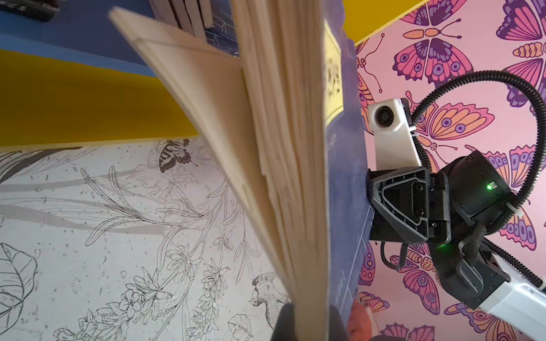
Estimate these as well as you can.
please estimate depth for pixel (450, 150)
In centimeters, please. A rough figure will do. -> Around 62 centimeters.
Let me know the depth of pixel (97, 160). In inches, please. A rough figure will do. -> Around 13 inches.
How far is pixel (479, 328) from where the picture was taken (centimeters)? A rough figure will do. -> Around 65 centimeters.
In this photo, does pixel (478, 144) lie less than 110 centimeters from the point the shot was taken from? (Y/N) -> Y.
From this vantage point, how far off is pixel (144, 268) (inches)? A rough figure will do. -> Around 13 inches.
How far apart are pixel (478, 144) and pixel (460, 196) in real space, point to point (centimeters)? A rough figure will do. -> Around 40 centimeters.
